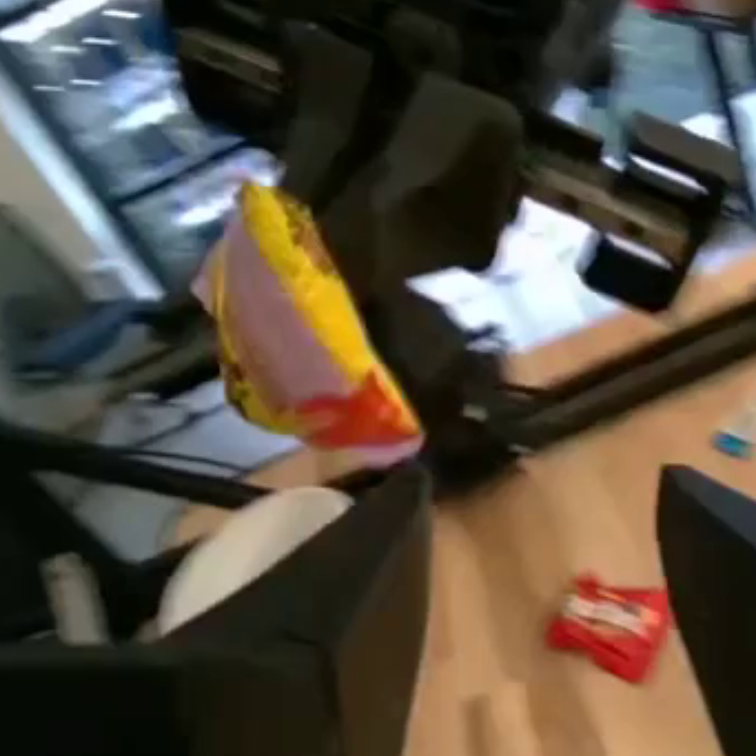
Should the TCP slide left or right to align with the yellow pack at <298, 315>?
The answer is left.
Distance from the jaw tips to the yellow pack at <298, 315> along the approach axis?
Around 3.2 centimetres to go.
